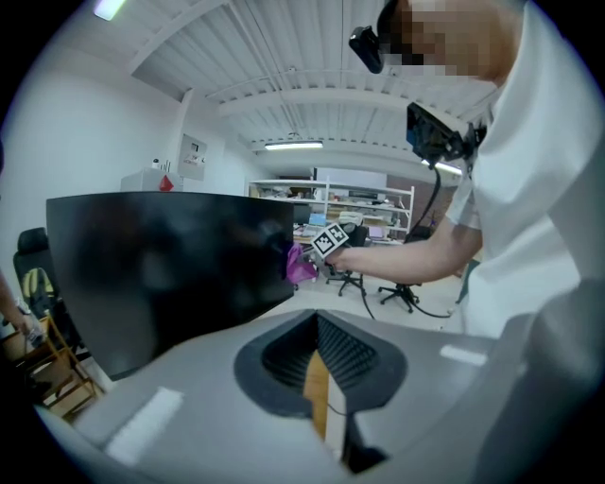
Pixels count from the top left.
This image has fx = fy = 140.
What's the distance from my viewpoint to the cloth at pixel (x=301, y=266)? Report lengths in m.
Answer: 0.48 meters
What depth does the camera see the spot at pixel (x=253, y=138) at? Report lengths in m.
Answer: 2.67 meters
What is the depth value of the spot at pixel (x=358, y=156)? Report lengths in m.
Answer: 2.86 meters
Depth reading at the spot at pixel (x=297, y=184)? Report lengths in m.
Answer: 3.02 meters
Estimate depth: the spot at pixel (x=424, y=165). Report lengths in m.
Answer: 2.62 meters
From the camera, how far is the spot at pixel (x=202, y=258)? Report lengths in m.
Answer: 0.25 meters
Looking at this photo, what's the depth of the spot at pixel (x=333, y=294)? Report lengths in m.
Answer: 1.89 meters
